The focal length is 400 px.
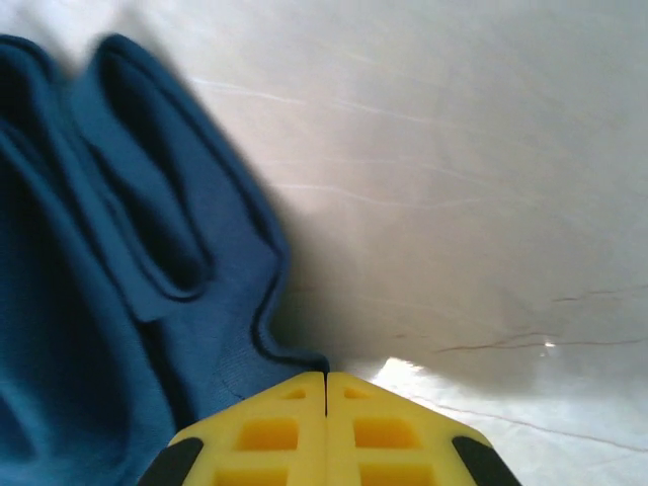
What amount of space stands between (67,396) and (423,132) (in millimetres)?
125

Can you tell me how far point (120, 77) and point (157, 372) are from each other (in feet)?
0.29

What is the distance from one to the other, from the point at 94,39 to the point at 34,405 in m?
0.10

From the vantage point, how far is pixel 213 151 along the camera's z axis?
0.311 ft

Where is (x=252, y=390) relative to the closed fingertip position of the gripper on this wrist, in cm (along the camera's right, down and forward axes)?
(-1.9, 0.4, 1.4)

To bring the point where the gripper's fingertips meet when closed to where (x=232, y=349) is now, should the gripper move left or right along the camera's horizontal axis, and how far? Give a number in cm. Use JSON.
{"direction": "left", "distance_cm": 2.6}

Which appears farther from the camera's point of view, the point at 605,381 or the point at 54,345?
the point at 54,345

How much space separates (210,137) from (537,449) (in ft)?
0.34

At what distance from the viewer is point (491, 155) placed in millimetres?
71

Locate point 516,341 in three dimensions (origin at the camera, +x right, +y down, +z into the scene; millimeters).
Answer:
(41, 20, 81)

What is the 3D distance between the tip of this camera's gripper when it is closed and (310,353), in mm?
14

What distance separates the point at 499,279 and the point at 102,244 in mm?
103

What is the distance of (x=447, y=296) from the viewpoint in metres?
0.08

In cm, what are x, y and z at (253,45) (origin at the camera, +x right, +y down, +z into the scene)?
(-1.4, -4.3, 8.5)

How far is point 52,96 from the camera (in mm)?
105

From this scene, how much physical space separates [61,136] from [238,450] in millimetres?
93

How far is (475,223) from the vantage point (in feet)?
0.25

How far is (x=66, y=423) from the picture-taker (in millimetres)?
119

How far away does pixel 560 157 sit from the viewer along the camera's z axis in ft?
0.22

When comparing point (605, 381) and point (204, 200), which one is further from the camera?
point (204, 200)

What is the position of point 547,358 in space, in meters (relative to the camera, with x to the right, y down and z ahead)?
(0.046, 0.023, 0.079)

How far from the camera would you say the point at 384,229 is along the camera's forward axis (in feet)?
0.28

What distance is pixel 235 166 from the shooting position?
3.72 inches

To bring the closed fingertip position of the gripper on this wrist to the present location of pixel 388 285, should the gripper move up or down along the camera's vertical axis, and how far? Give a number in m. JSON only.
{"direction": "up", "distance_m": 0.026}

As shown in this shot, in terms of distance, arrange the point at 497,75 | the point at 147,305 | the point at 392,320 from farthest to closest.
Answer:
the point at 147,305, the point at 392,320, the point at 497,75

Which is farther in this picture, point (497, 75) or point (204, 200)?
point (204, 200)

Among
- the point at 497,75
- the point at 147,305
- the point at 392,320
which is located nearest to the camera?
the point at 497,75
